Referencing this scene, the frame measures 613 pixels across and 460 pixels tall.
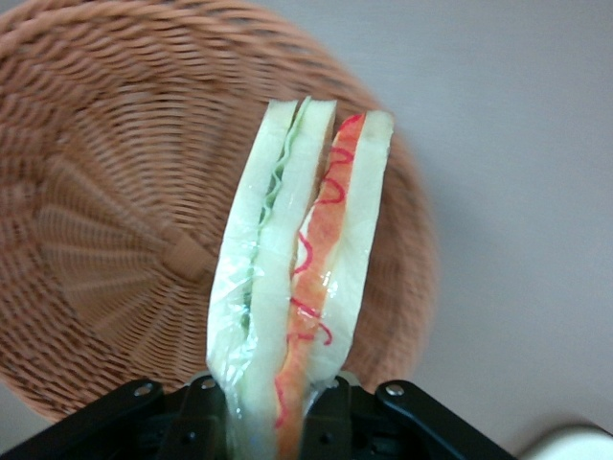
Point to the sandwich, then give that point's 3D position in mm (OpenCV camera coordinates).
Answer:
[302,260], at (-2, 8, 113)

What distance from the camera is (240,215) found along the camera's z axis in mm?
120

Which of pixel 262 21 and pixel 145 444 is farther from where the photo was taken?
pixel 262 21

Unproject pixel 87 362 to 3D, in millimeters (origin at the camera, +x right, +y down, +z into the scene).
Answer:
(-162, 93, 270)

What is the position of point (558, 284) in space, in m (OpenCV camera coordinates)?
(0.168, 0.033, 0.248)

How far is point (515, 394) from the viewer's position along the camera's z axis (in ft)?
0.919

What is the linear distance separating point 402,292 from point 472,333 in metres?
0.093

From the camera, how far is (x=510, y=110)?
0.706 ft

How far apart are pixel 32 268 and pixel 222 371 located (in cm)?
22.1

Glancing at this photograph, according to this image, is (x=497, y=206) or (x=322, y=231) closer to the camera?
(x=322, y=231)

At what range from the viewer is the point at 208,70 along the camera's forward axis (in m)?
0.201

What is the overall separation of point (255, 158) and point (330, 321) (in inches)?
2.34

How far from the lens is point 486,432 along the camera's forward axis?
0.294m

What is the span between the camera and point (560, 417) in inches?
11.18

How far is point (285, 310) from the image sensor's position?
110 millimetres

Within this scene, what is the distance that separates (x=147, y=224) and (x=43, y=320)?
105mm

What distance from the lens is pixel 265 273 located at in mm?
113

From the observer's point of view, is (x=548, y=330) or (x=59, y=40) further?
(x=548, y=330)
